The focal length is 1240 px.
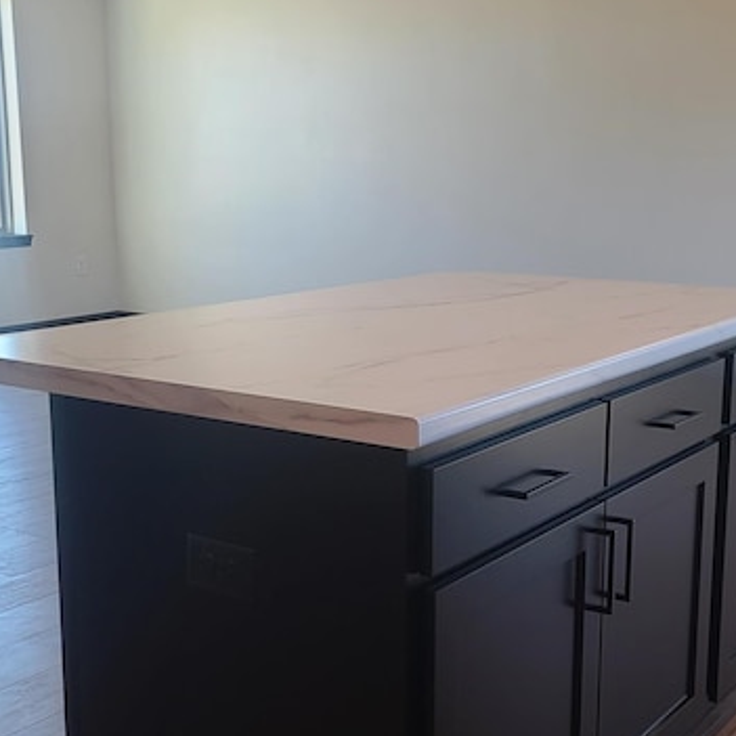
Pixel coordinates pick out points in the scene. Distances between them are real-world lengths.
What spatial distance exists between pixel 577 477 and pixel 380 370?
35 cm

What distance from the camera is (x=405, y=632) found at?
149 cm

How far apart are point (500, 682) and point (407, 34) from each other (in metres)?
5.67

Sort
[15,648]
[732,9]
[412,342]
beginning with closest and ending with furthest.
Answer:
1. [412,342]
2. [15,648]
3. [732,9]

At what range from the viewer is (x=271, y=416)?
150 centimetres

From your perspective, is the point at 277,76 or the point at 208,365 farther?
the point at 277,76

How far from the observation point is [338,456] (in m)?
1.50

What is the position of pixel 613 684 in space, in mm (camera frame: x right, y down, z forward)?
(401, 519, 1982)

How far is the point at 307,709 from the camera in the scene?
5.22 feet

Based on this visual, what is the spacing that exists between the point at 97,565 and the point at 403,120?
5.50m

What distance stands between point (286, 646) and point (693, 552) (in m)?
0.93

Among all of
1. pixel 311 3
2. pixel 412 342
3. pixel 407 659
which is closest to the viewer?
pixel 407 659

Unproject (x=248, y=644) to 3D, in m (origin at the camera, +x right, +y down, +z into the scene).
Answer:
(-0.16, 0.37, 1.64)

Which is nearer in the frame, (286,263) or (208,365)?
(208,365)

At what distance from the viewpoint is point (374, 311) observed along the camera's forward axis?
2.25m

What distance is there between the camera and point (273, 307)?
7.66 ft

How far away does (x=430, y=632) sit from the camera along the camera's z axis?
1.51 m

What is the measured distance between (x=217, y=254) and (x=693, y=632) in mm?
5991

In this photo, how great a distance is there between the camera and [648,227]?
6.16 m

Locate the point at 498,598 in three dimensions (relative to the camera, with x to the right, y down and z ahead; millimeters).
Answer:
(174, 309, 1634)

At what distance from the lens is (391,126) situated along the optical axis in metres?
7.04

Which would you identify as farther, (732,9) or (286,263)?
(286,263)

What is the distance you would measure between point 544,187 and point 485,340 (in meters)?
4.73
